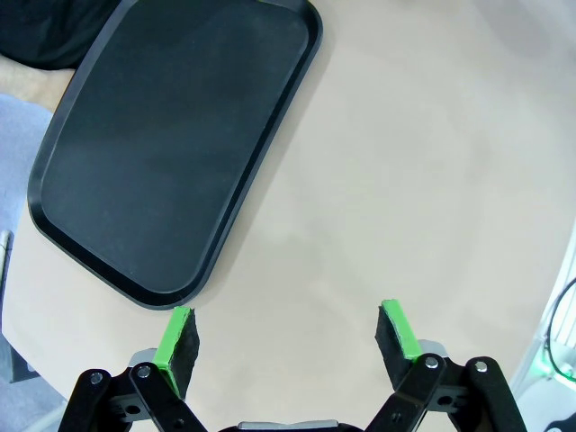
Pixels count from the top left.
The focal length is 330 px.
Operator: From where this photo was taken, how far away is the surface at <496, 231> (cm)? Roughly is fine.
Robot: 26 centimetres
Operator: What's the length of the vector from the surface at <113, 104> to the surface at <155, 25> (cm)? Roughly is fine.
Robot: 10 centimetres
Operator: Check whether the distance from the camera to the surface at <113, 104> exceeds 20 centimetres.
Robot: yep
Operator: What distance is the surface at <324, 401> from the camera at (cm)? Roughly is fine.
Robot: 27 centimetres
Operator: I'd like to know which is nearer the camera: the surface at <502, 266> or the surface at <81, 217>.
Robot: the surface at <502, 266>
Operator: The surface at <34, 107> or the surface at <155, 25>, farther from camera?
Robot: the surface at <34, 107>
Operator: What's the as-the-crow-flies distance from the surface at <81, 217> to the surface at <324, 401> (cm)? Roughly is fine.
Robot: 31 centimetres
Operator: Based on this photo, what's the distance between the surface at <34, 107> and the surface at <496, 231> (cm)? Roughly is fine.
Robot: 197 centimetres
